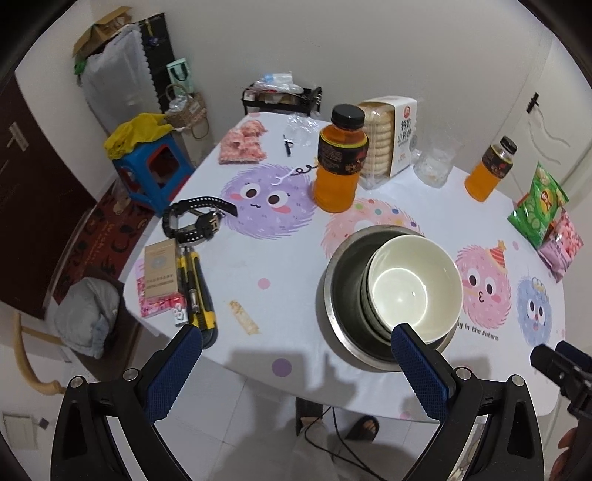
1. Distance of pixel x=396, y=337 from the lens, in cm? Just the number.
10.2
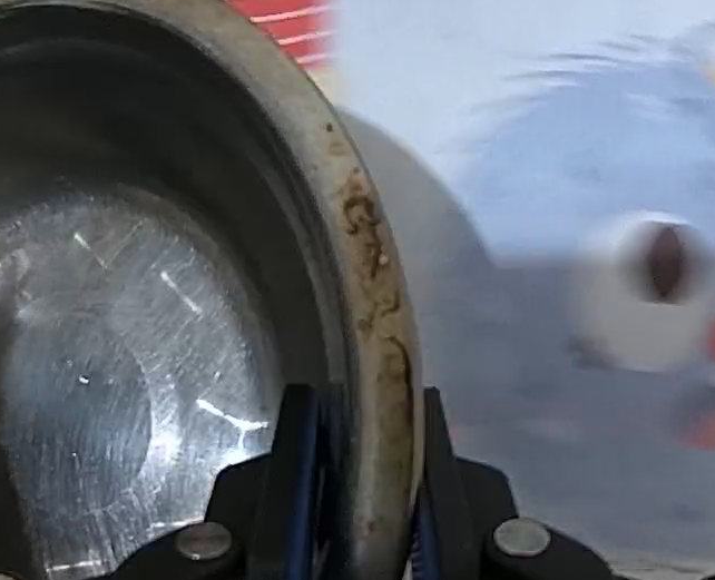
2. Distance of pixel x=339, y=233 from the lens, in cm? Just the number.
9.5
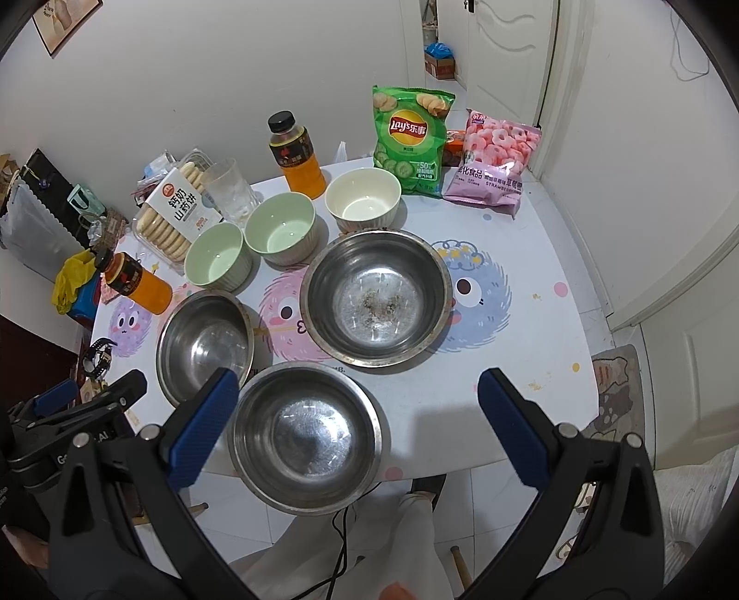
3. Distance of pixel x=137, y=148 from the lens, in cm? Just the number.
83.0
